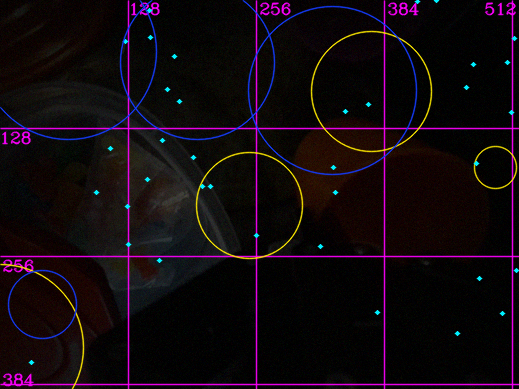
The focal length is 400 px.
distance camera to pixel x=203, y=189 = 205 mm.
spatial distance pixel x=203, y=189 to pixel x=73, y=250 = 68 mm.
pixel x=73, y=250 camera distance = 180 mm.
